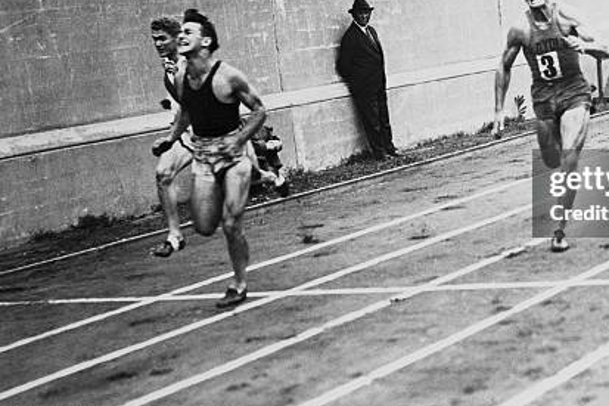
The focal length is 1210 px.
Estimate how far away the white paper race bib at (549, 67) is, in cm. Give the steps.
Edge pixels: (546, 52), (552, 80)
True size: about 22.9 cm
Size in pixels = sqrt((552 - 546)^2 + (80 - 52)^2) = 29 px
Depth = focal length * true size / size in pixels = 1210 * 22.9 / 29 = 955.5 cm
